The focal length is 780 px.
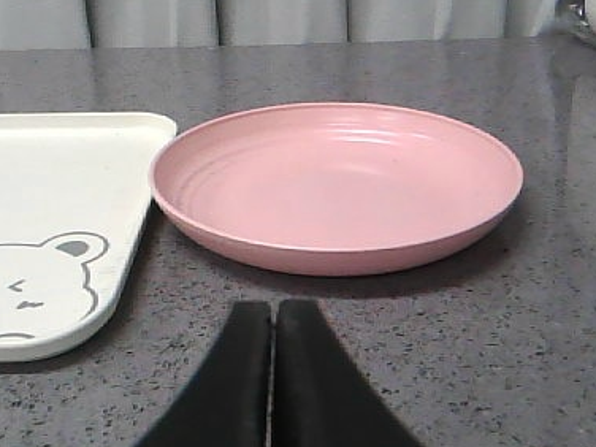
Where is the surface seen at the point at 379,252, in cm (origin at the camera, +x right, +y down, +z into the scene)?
(3.5, 1.2, 33.9)

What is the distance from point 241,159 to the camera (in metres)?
0.475

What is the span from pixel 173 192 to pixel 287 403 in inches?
13.21

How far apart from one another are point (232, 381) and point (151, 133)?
1.478ft

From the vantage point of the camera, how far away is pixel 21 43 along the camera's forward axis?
76.3 cm

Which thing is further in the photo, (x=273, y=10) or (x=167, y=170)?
(x=273, y=10)

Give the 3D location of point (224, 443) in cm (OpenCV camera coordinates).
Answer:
(-0.7, 2.2, 8.0)

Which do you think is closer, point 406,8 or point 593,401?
point 593,401

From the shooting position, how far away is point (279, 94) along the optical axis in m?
0.626

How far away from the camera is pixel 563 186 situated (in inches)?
18.11

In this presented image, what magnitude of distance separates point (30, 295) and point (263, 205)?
5.23 inches

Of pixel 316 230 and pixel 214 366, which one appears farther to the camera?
pixel 316 230

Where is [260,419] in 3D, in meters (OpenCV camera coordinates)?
(-0.004, 0.021, 0.088)

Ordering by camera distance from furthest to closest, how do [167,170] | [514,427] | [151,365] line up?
[167,170]
[151,365]
[514,427]

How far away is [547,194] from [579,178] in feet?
0.107

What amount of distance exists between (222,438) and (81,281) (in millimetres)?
298

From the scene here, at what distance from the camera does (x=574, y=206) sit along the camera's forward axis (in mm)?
435

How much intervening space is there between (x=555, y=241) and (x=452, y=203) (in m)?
0.054

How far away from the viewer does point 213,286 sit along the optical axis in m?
0.366

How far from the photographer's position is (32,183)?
0.462 metres

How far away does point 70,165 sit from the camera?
19.06 inches

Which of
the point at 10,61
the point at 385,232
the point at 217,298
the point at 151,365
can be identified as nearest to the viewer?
the point at 151,365

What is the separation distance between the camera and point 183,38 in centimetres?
76.5
